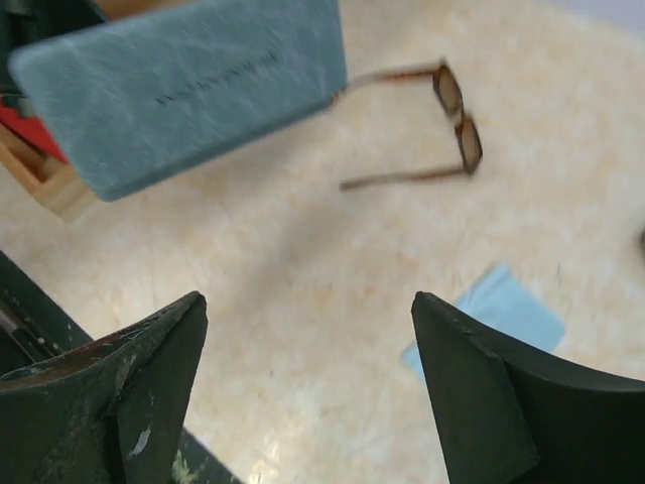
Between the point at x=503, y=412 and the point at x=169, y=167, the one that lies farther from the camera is the point at x=169, y=167.
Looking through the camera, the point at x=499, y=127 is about 0.469 m away.
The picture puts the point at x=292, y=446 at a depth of 0.348 m.
